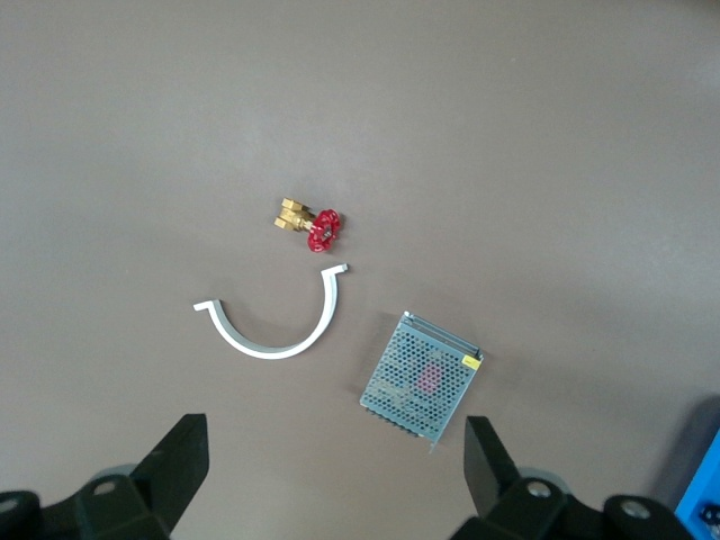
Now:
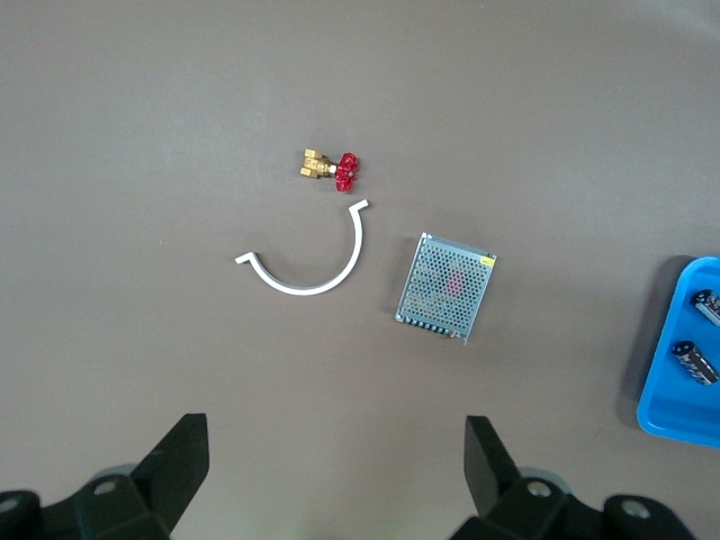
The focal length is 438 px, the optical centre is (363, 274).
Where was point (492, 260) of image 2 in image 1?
[477, 362]
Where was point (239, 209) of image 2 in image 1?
[209, 251]
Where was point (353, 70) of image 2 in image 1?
[352, 116]
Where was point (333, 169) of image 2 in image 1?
[309, 226]
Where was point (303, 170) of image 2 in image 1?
[277, 221]
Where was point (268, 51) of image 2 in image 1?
[263, 84]
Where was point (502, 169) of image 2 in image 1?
[509, 253]
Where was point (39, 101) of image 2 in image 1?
[32, 110]
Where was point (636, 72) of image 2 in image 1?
[697, 161]
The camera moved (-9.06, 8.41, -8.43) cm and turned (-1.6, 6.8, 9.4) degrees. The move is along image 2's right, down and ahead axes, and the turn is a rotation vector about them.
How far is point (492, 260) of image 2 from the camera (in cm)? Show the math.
Same point in image 1: (477, 362)
Lens distortion: small
Without the rotation = (477, 362) rotated by (1.6, -6.8, -9.4) degrees = (434, 332)
Disparity in y = 332 - 260 = 72 px
Pixels from centre = 332 - 274 = 58 px
Depth = (focal length · move down - pixels from centre · move ahead) / disparity = (438 · 8.41 - 58 · (-8.43)) / 72 = (3683.58 - (-488.94)) / 72 = 4172.52 / 72 = 58.0 cm
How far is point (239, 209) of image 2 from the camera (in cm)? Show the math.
Same point in image 1: (209, 251)
Lens distortion: small
Without the rotation = (209, 251) rotated by (1.6, -6.8, -9.4) degrees = (145, 268)
Disparity in x = 145 - 239 = -94 px
Pixels from centre = 145 - 363 = -218 px
Depth = (focal length · move right - pixels from centre · move ahead) / disparity = (438 · (-9.06) - (-218) · (-8.43)) / (-94) = (-3968.28 - 1837.74) / (-94) = -5806.02 / (-94) = 61.8 cm
